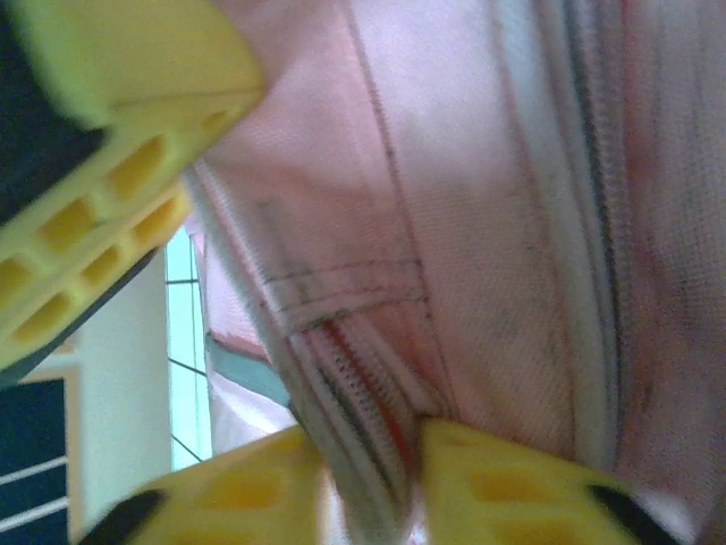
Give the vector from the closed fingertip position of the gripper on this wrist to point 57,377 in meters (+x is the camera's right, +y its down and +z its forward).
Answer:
(-0.393, 0.094, 0.475)

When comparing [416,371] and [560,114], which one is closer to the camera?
[560,114]

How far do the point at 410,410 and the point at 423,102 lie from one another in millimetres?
57

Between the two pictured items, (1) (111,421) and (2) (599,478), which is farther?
(1) (111,421)

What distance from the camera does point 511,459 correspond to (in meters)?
0.071

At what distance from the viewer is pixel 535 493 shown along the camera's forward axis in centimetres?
6.4

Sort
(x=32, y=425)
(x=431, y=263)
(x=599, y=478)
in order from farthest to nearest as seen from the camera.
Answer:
(x=32, y=425) → (x=431, y=263) → (x=599, y=478)

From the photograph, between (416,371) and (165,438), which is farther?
(165,438)

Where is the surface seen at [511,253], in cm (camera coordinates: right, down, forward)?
(2.5, -0.4, 7.7)

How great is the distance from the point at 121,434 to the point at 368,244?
25.65 inches

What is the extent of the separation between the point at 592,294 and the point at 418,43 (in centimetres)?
5.0

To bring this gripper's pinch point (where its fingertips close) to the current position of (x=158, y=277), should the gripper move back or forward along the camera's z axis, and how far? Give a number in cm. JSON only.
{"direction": "forward", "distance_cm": 51.7}

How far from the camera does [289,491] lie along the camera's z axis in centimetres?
6.5

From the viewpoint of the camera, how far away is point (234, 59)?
7.5 cm

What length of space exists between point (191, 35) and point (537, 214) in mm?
60

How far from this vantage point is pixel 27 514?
21.62 inches

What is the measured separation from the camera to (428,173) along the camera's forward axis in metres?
0.079

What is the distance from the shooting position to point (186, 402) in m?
0.529

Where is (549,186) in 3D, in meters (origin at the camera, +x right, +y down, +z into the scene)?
(0.029, -0.014, 0.070)

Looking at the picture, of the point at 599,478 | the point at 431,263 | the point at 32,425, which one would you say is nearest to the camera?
the point at 599,478

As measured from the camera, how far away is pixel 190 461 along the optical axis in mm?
525

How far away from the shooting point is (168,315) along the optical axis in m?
0.575

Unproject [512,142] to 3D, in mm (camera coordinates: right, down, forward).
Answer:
(24, -21, 71)

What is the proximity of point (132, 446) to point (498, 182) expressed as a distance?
0.685m

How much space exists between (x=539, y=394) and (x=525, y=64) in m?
0.055

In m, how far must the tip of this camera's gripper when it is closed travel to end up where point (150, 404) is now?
0.628

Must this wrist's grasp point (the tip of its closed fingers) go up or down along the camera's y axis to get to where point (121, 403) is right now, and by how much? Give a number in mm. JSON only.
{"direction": "down", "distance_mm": 138}
